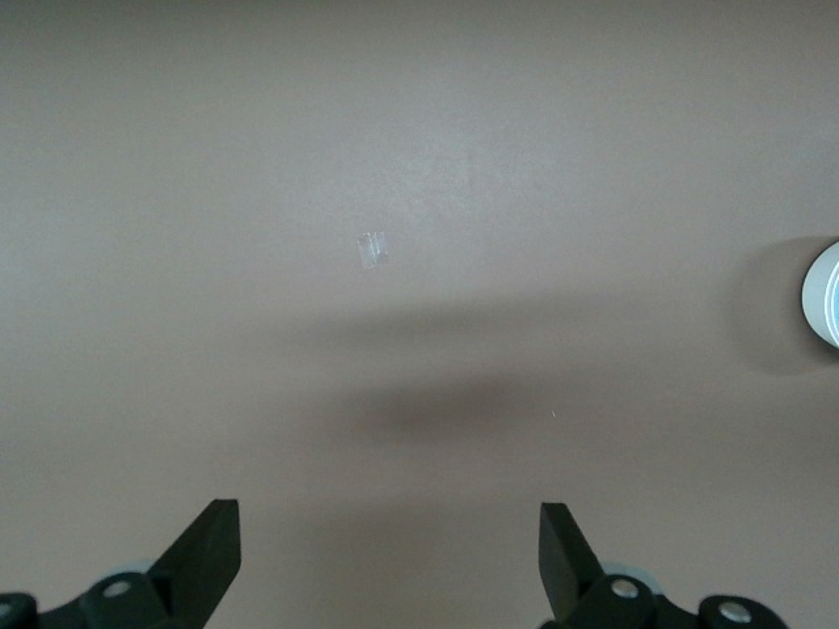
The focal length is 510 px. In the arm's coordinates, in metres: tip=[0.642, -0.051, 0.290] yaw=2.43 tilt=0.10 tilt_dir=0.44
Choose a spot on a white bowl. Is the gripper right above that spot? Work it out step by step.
White bowl: at (819, 294)
Going straight down, the gripper lands at: (425, 329)
Offset right in the picture ≈ 0.337 m
Offset up in the picture ≈ 0.029 m
Picture right, in the arm's axes = (cos(yaw), sin(yaw)) = (cos(2.43), sin(2.43)) = (-0.757, 0.653)
Picture up, in the arm's axes = (-sin(yaw), cos(yaw)) = (-0.653, -0.757)
Move = offset right · picture right + offset up · picture up = 0.337 · (-0.757, 0.653) + 0.029 · (-0.653, -0.757) = (-0.274, 0.198) m
New position = tip + move = (0.642, -0.051) + (-0.274, 0.198) = (0.368, 0.147) m
Length of the move = √((-0.274)² + 0.198²) = 0.338 m
Lined up (within 0.02 m)? 0.338 ≥ 0.02, so no
